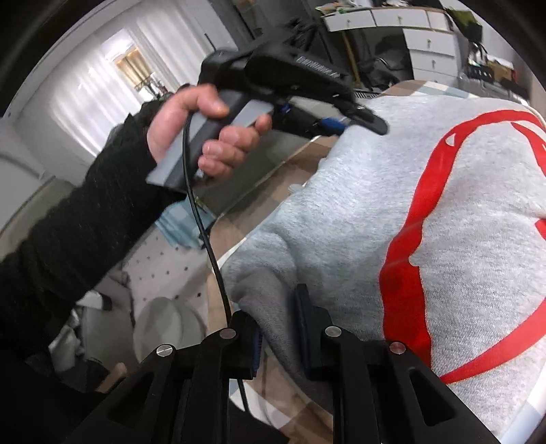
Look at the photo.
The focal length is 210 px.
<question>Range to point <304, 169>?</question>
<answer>That's 31 cm.</answer>
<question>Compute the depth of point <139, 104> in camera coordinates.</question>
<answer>Maybe 205 cm.</answer>
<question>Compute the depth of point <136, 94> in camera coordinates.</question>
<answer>Roughly 194 cm from the viewpoint.</answer>
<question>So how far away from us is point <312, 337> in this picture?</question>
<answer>Roughly 8 cm from the viewpoint.</answer>
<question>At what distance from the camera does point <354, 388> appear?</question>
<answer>I'd estimate 5 cm.</answer>
